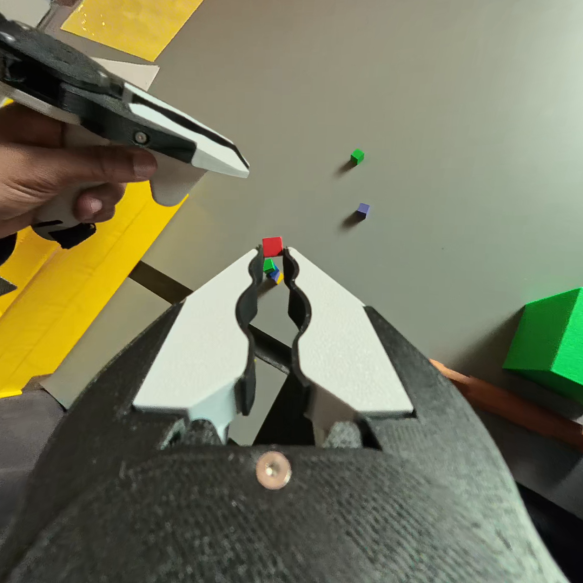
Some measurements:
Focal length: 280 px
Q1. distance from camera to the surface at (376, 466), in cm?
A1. It's 5.3 cm away.

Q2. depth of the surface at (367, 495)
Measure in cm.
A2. That's 5.0 cm.

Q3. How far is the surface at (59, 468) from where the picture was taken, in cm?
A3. Estimated at 5.3 cm.

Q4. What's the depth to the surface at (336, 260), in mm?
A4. Somewhere near 292 mm.

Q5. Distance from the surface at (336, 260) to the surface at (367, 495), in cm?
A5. ~25.3 cm

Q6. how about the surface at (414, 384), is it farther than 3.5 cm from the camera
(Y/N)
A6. Y

